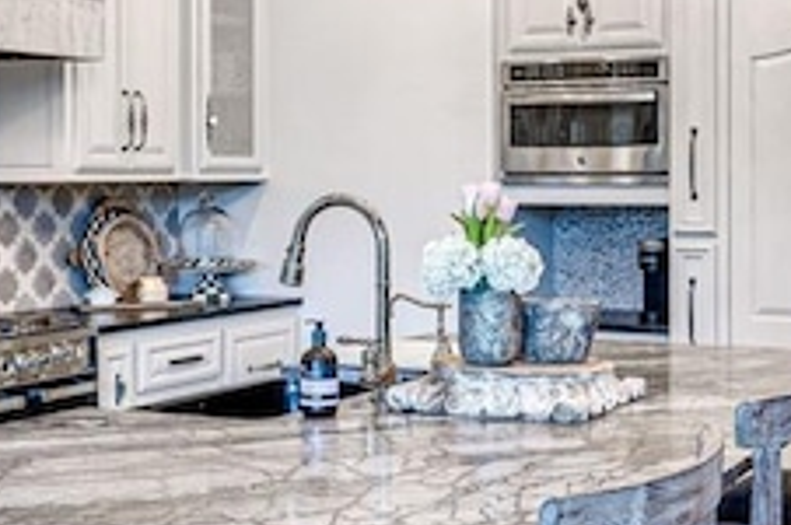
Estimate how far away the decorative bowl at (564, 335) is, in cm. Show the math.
Endpoints: (521, 330), (597, 330)
Actual span: about 15.4 cm
Span in pixels = 597 - 521 = 76 px
Focal length: about 1540 px
Distance from the camera = focal length * actual span / span in pixels = 1540 * 15.4 / 76 = 312.1 cm
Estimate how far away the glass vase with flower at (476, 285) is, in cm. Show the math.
Endpoints: (487, 181), (487, 368)
Actual span: about 36.1 cm
Span in pixels = 368 - 181 = 187 px
Distance from the camera = focal length * actual span / span in pixels = 1540 * 36.1 / 187 = 297.3 cm
